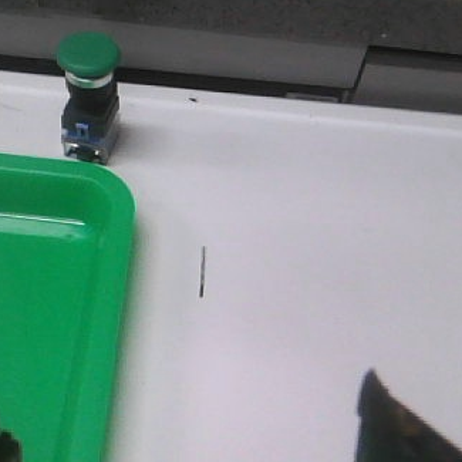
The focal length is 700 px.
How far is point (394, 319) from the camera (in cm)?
40.3
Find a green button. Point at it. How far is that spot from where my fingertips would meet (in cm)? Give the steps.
Where the fingertips would meet: at (187, 455), depth ≈ 11.7 cm
Green button: at (86, 53), depth ≈ 41.7 cm
Ahead = object depth − fingertip depth = 41.7 − 11.7 = 30.0 cm
Right of the fingertips ≈ -5.2 cm
Down from the fingertips ≈ -15.7 cm
Straight-line distance = √(ahead² + right² + down²) = √(30.0² + (-5.2)² + (-15.7)²) = 34.3 cm
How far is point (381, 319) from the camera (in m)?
0.40
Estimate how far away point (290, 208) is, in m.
0.45
